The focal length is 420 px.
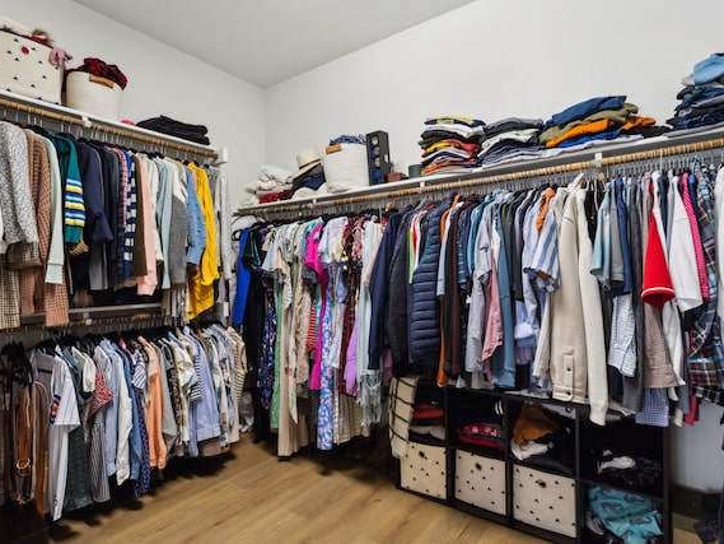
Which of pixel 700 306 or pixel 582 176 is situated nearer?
pixel 700 306

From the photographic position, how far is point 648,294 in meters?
1.38

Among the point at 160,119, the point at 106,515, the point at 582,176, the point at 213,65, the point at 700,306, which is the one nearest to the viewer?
the point at 700,306

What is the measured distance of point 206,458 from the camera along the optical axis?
2749 mm

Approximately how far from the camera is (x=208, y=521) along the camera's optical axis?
207 cm

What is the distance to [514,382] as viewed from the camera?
5.70 ft

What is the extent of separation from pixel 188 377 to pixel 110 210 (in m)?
0.96

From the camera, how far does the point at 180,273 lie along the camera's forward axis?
231 cm

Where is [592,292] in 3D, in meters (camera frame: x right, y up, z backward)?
(0.87, -0.08, -1.53)

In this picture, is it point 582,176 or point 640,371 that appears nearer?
point 640,371

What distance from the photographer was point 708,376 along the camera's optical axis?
134 centimetres

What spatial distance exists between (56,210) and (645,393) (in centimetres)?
253

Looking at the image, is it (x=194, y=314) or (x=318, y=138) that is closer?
(x=194, y=314)

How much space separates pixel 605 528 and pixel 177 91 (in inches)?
145

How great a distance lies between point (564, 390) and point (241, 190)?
2.96 m

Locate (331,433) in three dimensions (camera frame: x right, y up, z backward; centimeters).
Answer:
(-17, -92, -238)

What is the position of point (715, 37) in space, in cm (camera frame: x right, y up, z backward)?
(156, 103, -176)

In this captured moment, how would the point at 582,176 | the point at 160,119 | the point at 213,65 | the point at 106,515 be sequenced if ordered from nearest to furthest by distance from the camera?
the point at 582,176 → the point at 106,515 → the point at 160,119 → the point at 213,65

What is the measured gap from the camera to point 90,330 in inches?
99.1

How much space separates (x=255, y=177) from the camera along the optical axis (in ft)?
12.2

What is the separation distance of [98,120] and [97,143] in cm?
13

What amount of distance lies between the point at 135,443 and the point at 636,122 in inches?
110

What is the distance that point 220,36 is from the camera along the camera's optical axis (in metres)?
2.92
